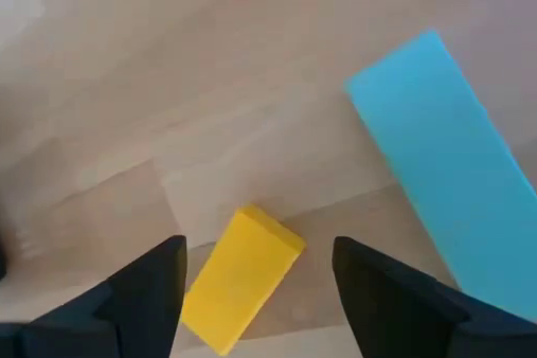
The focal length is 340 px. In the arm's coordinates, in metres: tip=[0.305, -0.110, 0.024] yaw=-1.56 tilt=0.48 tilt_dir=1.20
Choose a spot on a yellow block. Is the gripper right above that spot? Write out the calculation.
Yellow block: at (240, 278)
Where the gripper would land: (297, 216)
Offset right in the picture ≈ -0.015 m
Offset up in the picture ≈ -0.022 m
Picture right, in the arm's axes = (cos(yaw), sin(yaw)) = (cos(-1.56), sin(-1.56)) = (0.011, -1.000)
Picture up, in the arm's axes = (-sin(yaw), cos(yaw)) = (1.000, 0.011)
Move = offset right · picture right + offset up · picture up = -0.015 · (0.011, -1.000) + (-0.022) · (1.000, 0.011) = (-0.022, 0.015) m
Goal = tip + move = (0.305, -0.110) + (-0.022, 0.015) = (0.283, -0.095) m
Length of the move = √((-0.022)² + 0.015²) = 0.027 m
Lined up (within 0.02 m)? 0.027 ≥ 0.02, so no
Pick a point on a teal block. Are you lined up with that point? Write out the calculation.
Teal block: at (448, 174)
Where the gripper would land: (297, 216)
Offset right in the picture ≈ 0.051 m
Offset up in the picture ≈ 0.023 m
Picture right, in the arm's axes = (cos(yaw), sin(yaw)) = (cos(-1.56), sin(-1.56)) = (0.011, -1.000)
Picture up, in the arm's axes = (-sin(yaw), cos(yaw)) = (1.000, 0.011)
Move = offset right · picture right + offset up · picture up = 0.051 · (0.011, -1.000) + 0.023 · (1.000, 0.011) = (0.024, -0.051) m
Goal = tip + move = (0.305, -0.110) + (0.024, -0.051) = (0.329, -0.161) m
Length of the move = √(0.024² + (-0.051)²) = 0.056 m
Lined up (within 0.02 m)? 0.056 ≥ 0.02, so no
